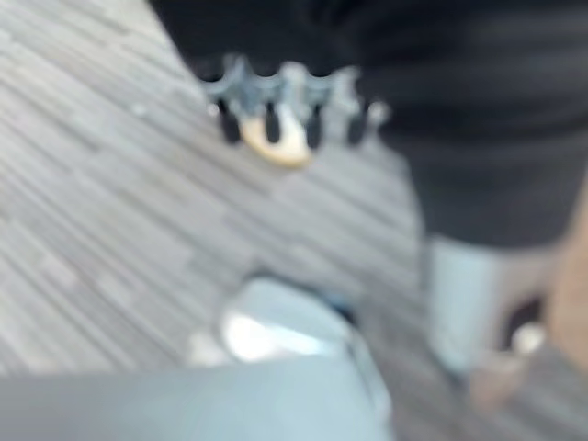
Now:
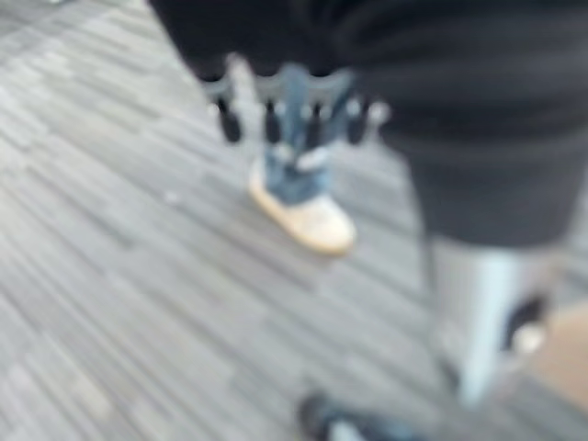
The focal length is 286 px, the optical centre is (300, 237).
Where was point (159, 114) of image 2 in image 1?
[127, 30]
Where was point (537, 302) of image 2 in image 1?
on the gripper
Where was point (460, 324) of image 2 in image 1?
on the gripper
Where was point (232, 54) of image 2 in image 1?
on the gripper
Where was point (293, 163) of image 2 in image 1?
hidden
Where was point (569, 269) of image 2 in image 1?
hidden
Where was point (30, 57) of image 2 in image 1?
out of view
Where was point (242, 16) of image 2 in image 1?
on the gripper
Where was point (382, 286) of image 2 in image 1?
[330, 194]
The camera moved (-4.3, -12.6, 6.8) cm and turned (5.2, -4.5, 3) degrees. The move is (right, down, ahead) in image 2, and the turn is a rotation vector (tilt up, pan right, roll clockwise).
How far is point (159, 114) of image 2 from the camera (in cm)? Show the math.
In image 1: (127, 30)
Lens distortion: small
Without the rotation = (127, 30) rotated by (-5.2, 4.5, -3) degrees = (156, 82)
Disparity in y = 82 - 114 = -32 px
Pixels from centre = 82 - 237 = -155 px
Depth = (focal length * move down - pixels from centre * move ahead) / disparity = (286 * (-12.6) - (-155) * 6.8) / (-32) = (-3603.6 - (-1054)) / (-32) = -2549.6 / (-32) = 79.7 cm
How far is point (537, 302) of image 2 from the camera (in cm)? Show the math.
In image 1: it moves with the camera, so can't triangulate
Depth: about 9.6 cm
